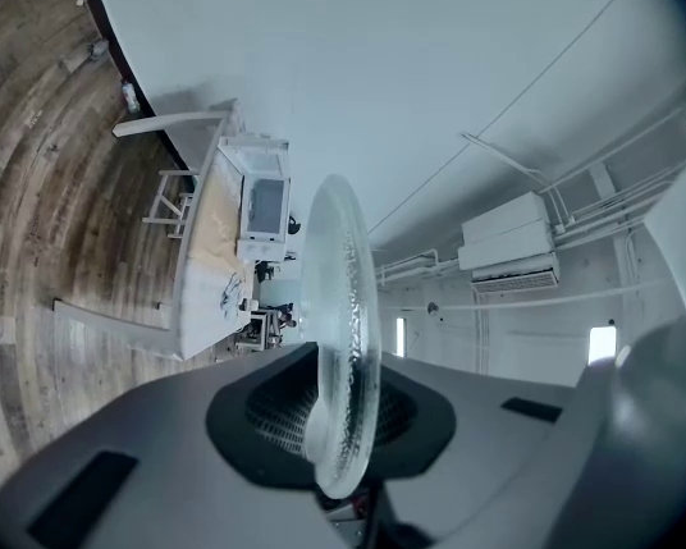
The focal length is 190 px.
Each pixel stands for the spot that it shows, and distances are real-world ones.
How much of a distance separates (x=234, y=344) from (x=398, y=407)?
161.94 inches

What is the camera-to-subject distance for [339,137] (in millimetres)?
1049

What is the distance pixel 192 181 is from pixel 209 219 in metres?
1.342

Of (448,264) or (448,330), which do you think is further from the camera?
(448,330)

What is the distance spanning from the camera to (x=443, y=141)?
40.61 inches

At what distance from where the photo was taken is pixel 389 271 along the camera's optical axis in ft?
11.719

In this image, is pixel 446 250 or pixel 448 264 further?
pixel 446 250

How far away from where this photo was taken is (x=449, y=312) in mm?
3066

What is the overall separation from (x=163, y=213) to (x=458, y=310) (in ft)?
12.417

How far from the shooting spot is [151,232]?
3.094 feet

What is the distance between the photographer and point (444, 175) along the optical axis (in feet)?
4.594

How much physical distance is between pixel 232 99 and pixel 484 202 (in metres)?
2.326

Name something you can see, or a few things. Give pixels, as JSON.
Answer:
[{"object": "plate", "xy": [346, 302]}]

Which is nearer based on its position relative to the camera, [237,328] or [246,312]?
[237,328]

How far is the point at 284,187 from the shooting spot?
0.874 metres

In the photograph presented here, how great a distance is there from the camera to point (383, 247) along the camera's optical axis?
11.686 feet

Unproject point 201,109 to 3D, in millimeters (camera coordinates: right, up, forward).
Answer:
(-779, 909, 683)

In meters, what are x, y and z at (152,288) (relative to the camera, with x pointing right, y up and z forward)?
(-1.351, -0.138, 1.028)
